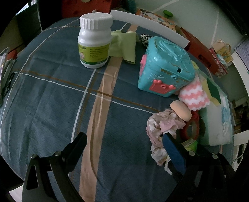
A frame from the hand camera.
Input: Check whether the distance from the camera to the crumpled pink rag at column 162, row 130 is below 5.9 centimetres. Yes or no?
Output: no
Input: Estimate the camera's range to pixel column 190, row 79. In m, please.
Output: 0.107 metres
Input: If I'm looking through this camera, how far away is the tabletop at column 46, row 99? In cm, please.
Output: 12.4 centimetres
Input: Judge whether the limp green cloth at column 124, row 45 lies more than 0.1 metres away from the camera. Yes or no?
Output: yes
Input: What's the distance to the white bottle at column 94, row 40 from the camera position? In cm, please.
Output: 10.8 centimetres
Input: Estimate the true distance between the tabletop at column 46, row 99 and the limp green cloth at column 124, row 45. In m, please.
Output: 0.180 metres
